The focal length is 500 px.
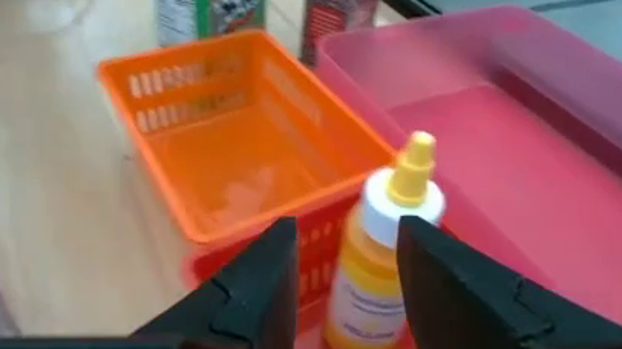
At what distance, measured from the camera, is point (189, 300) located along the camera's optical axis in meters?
0.07

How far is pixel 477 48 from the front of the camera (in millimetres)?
387

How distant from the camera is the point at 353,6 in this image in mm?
357

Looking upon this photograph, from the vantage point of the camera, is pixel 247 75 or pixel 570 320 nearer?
pixel 570 320

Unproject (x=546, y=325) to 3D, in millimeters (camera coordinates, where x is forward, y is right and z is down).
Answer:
(62, 29, 18)

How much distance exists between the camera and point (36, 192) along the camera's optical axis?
28.1cm

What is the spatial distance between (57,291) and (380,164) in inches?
6.69

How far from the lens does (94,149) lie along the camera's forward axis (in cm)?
31.3

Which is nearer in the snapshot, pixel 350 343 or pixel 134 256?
pixel 350 343

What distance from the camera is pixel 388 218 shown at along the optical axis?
0.16 meters

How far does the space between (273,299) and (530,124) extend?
1.172 ft

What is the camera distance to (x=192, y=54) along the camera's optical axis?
1.015ft

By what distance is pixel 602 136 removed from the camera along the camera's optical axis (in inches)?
13.58

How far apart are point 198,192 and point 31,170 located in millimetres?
103

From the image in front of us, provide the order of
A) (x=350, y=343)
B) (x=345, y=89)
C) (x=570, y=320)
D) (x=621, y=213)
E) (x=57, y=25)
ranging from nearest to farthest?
(x=570, y=320) < (x=350, y=343) < (x=345, y=89) < (x=621, y=213) < (x=57, y=25)

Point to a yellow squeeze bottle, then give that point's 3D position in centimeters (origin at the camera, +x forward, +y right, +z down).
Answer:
[385, 254], at (17.1, 2.5, 2.7)

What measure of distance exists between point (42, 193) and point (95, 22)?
0.693 feet

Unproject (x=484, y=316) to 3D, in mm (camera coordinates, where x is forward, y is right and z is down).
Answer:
(68, 23, 19)
